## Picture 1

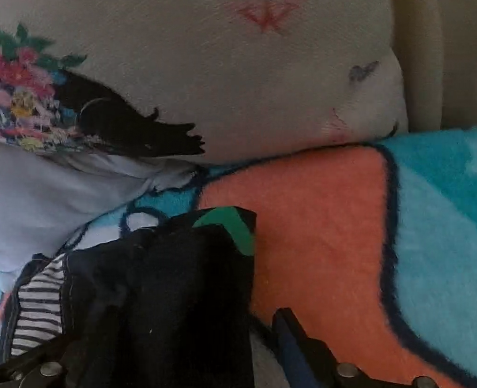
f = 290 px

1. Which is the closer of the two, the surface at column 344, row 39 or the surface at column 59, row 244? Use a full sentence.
Between the surface at column 344, row 39 and the surface at column 59, row 244, the lens is nearest to the surface at column 344, row 39.
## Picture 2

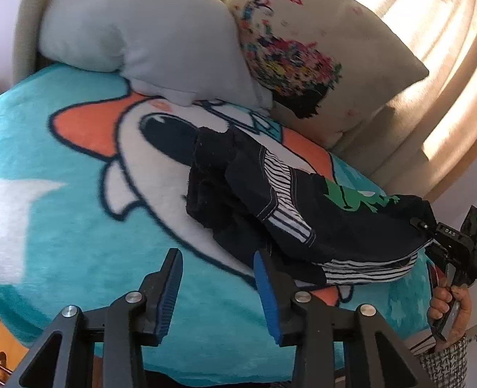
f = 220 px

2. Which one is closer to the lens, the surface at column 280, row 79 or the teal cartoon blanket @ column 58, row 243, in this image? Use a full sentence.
Checking the surface at column 280, row 79 against the teal cartoon blanket @ column 58, row 243, the one with less depth is the teal cartoon blanket @ column 58, row 243.
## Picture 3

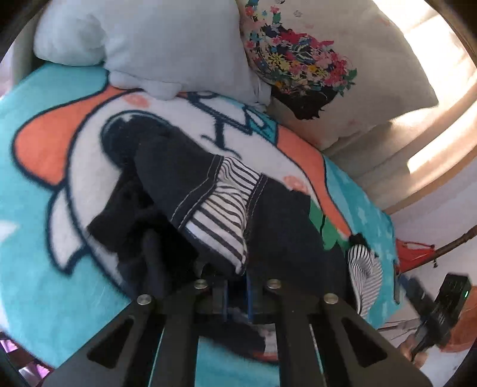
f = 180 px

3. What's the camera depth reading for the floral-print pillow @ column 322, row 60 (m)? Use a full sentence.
The distance from the camera to the floral-print pillow @ column 322, row 60 is 0.165 metres.
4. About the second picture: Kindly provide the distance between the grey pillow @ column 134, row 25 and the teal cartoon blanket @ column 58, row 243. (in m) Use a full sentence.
The teal cartoon blanket @ column 58, row 243 lies at a distance from the grey pillow @ column 134, row 25 of about 0.284 metres.
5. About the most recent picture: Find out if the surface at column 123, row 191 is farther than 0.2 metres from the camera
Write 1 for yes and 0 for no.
0
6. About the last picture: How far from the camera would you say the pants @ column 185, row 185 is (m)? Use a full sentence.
The distance between the lens and the pants @ column 185, row 185 is 0.103 metres.
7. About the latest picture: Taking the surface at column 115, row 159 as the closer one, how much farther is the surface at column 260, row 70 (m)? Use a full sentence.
The camera's distance to the surface at column 260, row 70 is greater than its distance to the surface at column 115, row 159 by 0.097 metres.
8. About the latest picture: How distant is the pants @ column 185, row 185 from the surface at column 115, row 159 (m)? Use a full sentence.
Measured in 3D, the distance from the surface at column 115, row 159 to the pants @ column 185, row 185 is 0.084 metres.
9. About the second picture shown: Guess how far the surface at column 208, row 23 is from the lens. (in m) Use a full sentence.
The range from the camera to the surface at column 208, row 23 is 0.246 metres.
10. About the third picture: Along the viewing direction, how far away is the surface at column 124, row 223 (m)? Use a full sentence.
The distance between the lens and the surface at column 124, row 223 is 0.101 metres.
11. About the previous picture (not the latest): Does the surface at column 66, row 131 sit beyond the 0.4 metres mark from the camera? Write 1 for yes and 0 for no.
0
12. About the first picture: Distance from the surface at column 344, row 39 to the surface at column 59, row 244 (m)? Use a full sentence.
The segment joining the surface at column 59, row 244 and the surface at column 344, row 39 has a length of 0.276 metres.
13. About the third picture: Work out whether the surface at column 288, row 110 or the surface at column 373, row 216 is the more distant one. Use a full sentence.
Of the surface at column 288, row 110 and the surface at column 373, row 216, the one farther from the camera is the surface at column 373, row 216.
